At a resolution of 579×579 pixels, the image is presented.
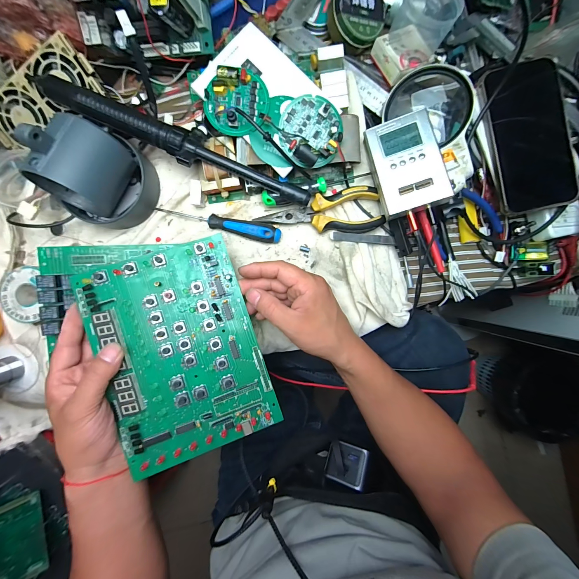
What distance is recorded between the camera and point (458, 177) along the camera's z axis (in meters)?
0.305

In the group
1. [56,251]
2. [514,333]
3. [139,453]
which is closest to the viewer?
[139,453]

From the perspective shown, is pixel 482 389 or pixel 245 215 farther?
pixel 482 389

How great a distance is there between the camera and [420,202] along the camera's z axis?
0.946ft

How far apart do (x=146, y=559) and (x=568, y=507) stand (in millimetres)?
1455

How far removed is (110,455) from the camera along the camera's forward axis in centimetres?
25.8

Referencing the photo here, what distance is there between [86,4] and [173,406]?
0.413m

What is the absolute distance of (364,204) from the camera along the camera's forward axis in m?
0.343

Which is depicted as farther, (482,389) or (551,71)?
(482,389)

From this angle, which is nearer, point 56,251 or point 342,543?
point 342,543

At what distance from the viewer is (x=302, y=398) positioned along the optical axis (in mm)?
457

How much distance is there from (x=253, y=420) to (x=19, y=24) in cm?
48.0

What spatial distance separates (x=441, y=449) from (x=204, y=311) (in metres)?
0.303

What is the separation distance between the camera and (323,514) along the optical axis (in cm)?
30.6

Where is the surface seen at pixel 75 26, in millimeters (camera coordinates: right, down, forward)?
(-216, -265, 270)

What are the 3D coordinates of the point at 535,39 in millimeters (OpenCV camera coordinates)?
(280, -283, 304)

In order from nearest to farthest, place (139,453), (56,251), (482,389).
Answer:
(139,453) < (56,251) < (482,389)

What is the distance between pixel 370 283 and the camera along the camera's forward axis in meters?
0.325

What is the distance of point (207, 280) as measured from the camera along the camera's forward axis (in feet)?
0.969

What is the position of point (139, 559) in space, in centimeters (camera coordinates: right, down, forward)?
(-15.5, 28.0, 27.7)

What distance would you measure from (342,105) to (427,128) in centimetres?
9.9

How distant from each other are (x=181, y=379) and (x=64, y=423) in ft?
0.318

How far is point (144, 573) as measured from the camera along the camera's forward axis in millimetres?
278
